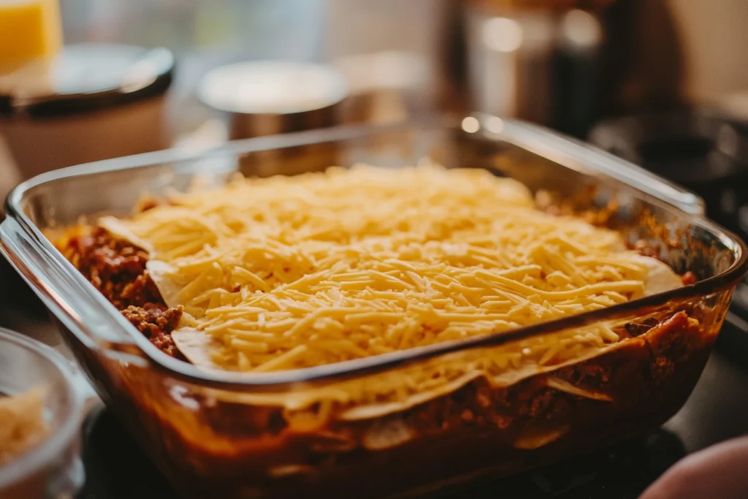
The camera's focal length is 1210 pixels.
Query: Compute the depth of the layered casserole in camera coordinates.
Result: 0.393 m.
Query: What is the length of the layered casserole at its widest or tallest, whichever is longer?
Result: 0.218 m.
Query: how far the glass dish handle at <590, 160> from the layered casserole at <384, 296>
Result: 0.151 m.
